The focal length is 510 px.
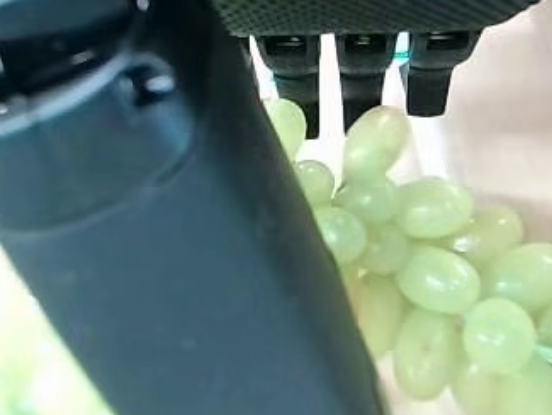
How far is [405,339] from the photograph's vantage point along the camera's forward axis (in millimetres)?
160

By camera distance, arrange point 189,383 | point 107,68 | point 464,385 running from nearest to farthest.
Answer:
point 107,68 < point 189,383 < point 464,385

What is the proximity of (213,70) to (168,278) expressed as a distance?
0.080 ft

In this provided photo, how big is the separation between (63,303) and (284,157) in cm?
3.3

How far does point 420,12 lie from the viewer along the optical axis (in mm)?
80

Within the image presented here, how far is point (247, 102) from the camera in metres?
0.06

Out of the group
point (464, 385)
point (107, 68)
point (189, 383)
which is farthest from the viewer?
point (464, 385)

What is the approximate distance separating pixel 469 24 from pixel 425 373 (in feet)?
0.37

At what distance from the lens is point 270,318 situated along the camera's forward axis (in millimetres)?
68

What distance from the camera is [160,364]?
7.0 cm

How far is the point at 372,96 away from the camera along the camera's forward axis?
14.2 cm

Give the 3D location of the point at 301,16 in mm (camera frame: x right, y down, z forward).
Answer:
(4, -32, 84)

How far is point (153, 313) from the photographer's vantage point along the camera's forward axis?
65 mm

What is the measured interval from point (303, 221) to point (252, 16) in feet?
0.12

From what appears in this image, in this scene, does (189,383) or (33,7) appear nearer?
(33,7)

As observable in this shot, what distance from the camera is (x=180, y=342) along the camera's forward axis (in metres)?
0.07

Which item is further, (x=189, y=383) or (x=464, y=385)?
(x=464, y=385)

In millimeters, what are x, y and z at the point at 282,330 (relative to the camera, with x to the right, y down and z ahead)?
(1, 16, 70)

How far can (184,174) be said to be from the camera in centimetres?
5.5

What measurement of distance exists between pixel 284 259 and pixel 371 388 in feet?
0.11

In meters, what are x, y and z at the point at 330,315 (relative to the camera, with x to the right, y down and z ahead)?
(0.008, 0.016, 0.076)

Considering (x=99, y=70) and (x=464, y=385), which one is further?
(x=464, y=385)
